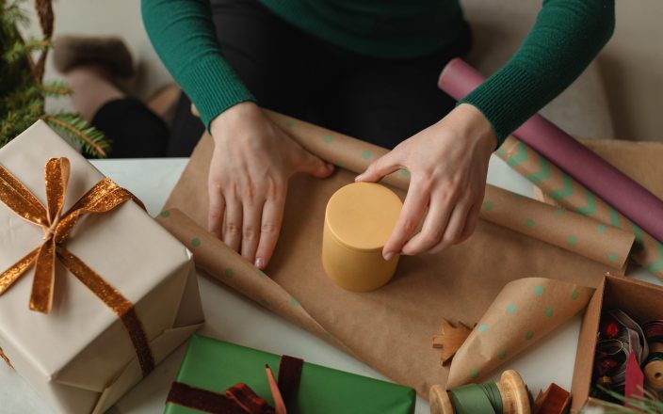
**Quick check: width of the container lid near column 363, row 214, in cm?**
7.8 cm.

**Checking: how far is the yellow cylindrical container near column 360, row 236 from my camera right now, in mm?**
884 mm.

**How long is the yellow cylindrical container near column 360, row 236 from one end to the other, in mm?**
108 mm.

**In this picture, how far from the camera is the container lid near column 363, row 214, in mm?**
898 mm.

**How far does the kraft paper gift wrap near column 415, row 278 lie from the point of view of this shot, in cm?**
96.8 cm.

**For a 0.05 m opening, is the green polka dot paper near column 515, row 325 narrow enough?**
Nope.

